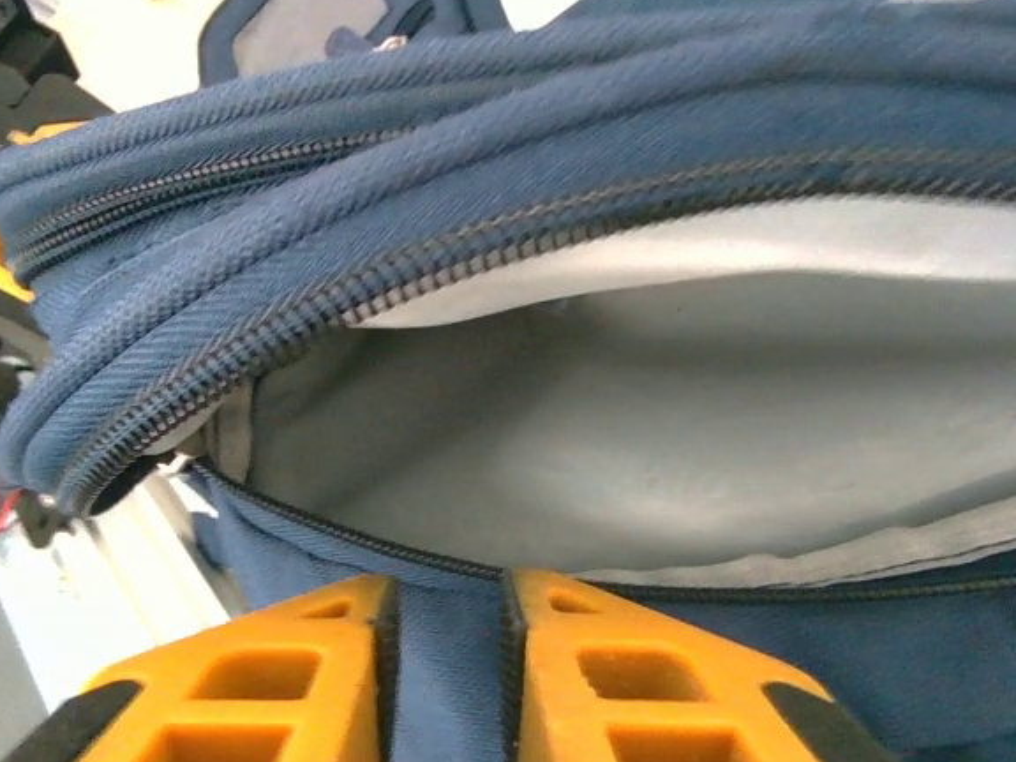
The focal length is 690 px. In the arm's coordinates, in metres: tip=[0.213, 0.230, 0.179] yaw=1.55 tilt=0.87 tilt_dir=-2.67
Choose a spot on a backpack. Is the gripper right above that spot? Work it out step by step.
Backpack: pixel (665, 198)
Going straight down, the gripper lands at: (703, 579)
Gap right in the picture ≈ 0.036 m, ignoring height (the point only appears left of the landing spot because of the viewpoint)
Gap up in the picture ≈ 0.045 m
Picture right, in the arm's axes = (cos(yaw), sin(yaw)) = (cos(1.55), sin(1.55)) = (0.021, 1.000)
Picture up, in the arm's axes = (-sin(yaw), cos(yaw)) = (-1.000, 0.021)
Move = gap right * picture right + gap up * picture up = 0.036 * (0.021, 1.000) + 0.045 * (-1.000, 0.021) = (-0.044, 0.037) m
New position = tip + move = (0.213, 0.230) + (-0.044, 0.037) = (0.169, 0.267) m
Distance to move = sqrt((-0.044)^2 + 0.037^2) = 0.057 m
Lined up (within 0.02 m)? 0.057 >= 0.02, so no
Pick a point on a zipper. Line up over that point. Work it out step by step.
Zipper: pixel (845, 593)
Going straight down, the gripper lands at: (703, 579)
Gap right in the picture ≈ 0.046 m
Gap up in the picture ≈ 0.002 m
Picture right, in the arm's axes = (cos(yaw), sin(yaw)) = (cos(1.55), sin(1.55)) = (0.021, 1.000)
Picture up, in the arm's axes = (-sin(yaw), cos(yaw)) = (-1.000, 0.021)
Move = gap right * picture right + gap up * picture up = 0.046 * (0.021, 1.000) + 0.002 * (-1.000, 0.021) = (-0.001, 0.046) m
New position = tip + move = (0.213, 0.230) + (-0.001, 0.046) = (0.212, 0.276) m
Distance to move = sqrt((-0.001)^2 + 0.046^2) = 0.046 m
Lined up before the move (within 0.02 m)? 0.046 >= 0.02, so no
